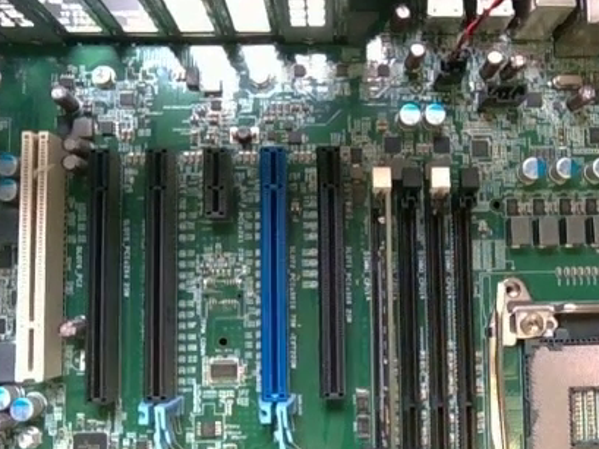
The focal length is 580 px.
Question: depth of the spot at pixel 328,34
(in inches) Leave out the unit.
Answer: 8.6

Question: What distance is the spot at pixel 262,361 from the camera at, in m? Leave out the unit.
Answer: 0.203

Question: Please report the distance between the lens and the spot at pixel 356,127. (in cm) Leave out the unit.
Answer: 22.0

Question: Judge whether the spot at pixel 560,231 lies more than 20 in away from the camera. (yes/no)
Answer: no

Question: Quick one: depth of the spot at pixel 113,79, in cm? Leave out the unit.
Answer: 22.6

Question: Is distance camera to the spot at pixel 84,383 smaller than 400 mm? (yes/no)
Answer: yes

